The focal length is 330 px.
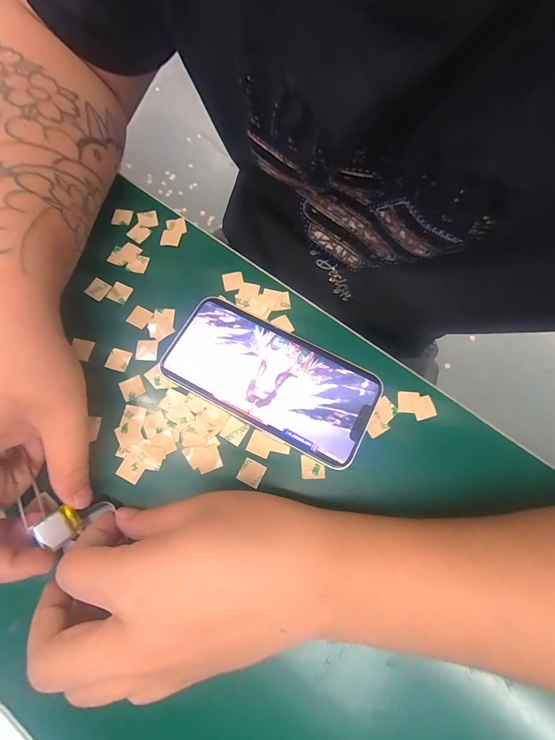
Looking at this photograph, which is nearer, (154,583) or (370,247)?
(154,583)

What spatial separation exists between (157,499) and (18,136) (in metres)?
0.245

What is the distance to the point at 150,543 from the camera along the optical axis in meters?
0.144

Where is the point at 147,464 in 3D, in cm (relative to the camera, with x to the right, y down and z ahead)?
(-8.5, 6.1, 21.2)

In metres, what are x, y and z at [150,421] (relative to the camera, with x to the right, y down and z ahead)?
(-0.086, 0.035, 0.221)

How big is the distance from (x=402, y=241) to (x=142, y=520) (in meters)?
0.226

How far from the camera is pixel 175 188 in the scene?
4.077 ft

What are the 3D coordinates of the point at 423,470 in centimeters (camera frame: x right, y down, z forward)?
(9.7, 6.6, 21.5)

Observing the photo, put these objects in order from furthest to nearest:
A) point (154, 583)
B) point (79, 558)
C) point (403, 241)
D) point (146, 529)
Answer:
point (403, 241), point (146, 529), point (79, 558), point (154, 583)

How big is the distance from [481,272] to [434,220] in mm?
38

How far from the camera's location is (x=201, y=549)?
141mm

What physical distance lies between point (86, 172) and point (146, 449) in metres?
0.199

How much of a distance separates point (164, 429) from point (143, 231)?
0.543ft

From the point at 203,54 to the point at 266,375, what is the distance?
209 mm

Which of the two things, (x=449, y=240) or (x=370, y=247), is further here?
(x=370, y=247)

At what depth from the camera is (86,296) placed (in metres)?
0.249

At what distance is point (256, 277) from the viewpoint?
25.7cm

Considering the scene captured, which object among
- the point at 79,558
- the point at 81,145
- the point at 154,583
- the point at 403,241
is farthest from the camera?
the point at 81,145

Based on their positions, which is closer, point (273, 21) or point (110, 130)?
point (273, 21)

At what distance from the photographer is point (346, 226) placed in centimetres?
24.9

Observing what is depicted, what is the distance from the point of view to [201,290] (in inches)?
9.98

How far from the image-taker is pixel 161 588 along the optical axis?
12.9cm

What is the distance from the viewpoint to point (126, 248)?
0.262 m
